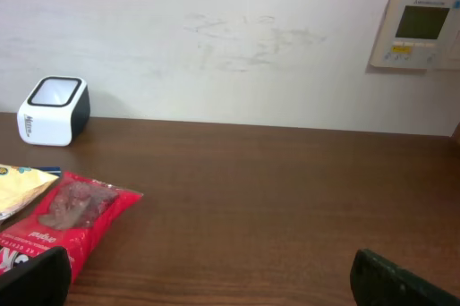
- Tell me whether the jaws would still fall short of the glossy red plastic packet at x=75, y=212 once pushed 300mm along their axis.
1) Yes
2) No
- 2
